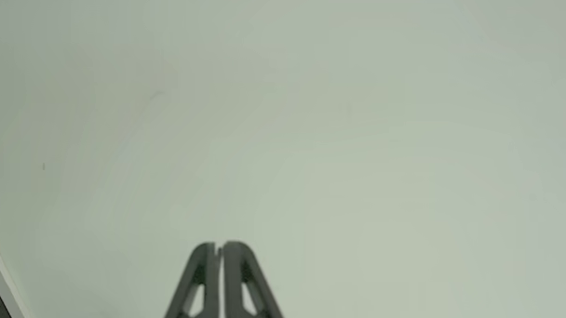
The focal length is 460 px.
Taking depth into account, what's the distance between the point at [50, 166] and the point at [544, 122]? Use a full sentence.
The vector from the point at [50, 166] to the point at [544, 122] has a length of 0.642m.
In this picture, how far from the camera is the point at [280, 72]? Use a full sentence.
The z-distance from the camera to the point at [280, 72] is 0.569m.
Check whether the distance from the camera to the point at [387, 168] exceeds 0.9m. (yes/no)
No
Distance between the point at [100, 274] and the point at [387, 168] please
Use a full sentence.
The point at [100, 274] and the point at [387, 168] are 0.458m apart.
the depth at the point at [50, 166]? Use a full sentence.
In this image, the depth of the point at [50, 166] is roughly 0.591m.
